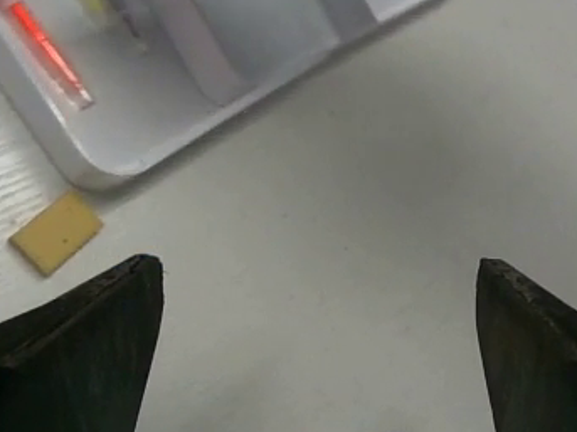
Is the separation between pixel (x=216, y=101) and the camera under 6.1 in?
Nope.
What's farther from the viewpoint: pixel (x=64, y=362) or pixel (x=31, y=269)?
pixel (x=31, y=269)
pixel (x=52, y=94) further from lens than pixel (x=517, y=145)
Nope.
how far away is pixel (x=485, y=429) from the camera in this shot
Looks like 15.9 in.
